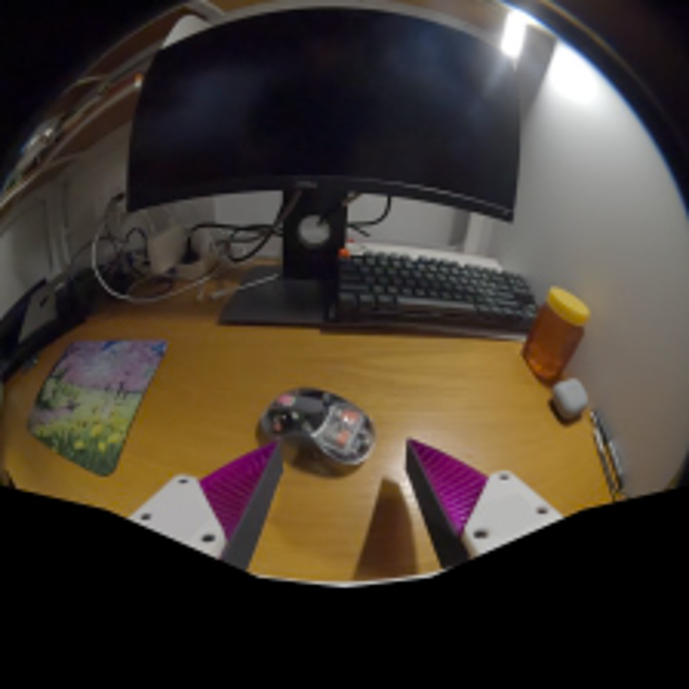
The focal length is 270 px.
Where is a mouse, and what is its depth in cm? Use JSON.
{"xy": [336, 426], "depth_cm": 20.8}
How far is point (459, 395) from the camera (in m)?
0.282
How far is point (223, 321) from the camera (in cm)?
35.0
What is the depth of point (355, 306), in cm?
33.6
